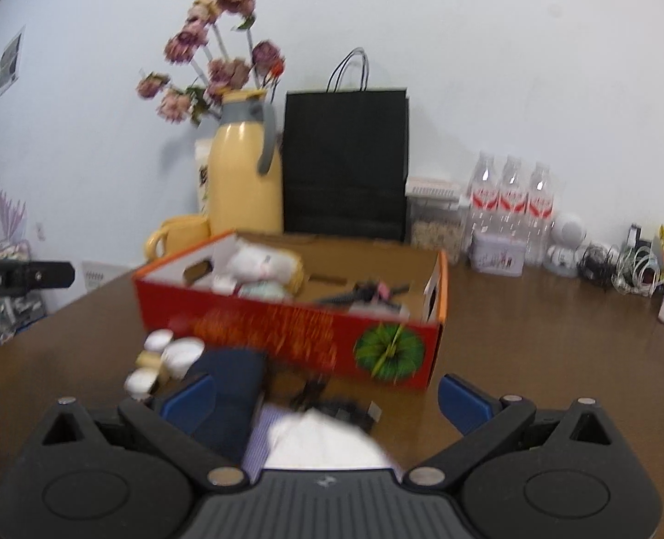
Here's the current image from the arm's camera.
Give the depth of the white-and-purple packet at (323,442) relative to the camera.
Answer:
195 mm
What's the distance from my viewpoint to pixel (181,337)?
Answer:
341 mm
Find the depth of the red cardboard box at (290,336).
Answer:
294 mm
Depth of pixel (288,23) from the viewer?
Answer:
669 mm
